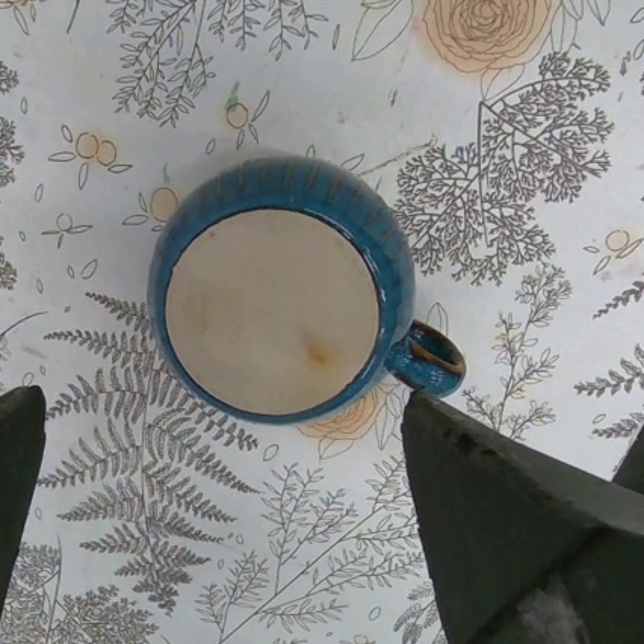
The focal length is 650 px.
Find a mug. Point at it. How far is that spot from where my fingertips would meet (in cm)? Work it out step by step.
Where the fingertips would meet: at (218, 400), depth ≈ 14.9 cm
Mug: at (280, 269), depth ≈ 18.3 cm
Ahead = object depth - fingertip depth = 18.3 - 14.9 = 3.4 cm
Right of the fingertips ≈ 1.7 cm
Down from the fingertips ≈ -3.2 cm
Total distance = sqrt(ahead^2 + right^2 + down^2) = sqrt(3.4^2 + 1.7^2 + (-3.2)^2) = 5.0 cm
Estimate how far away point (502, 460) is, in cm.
9.7
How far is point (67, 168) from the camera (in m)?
0.250
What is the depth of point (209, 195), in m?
0.193
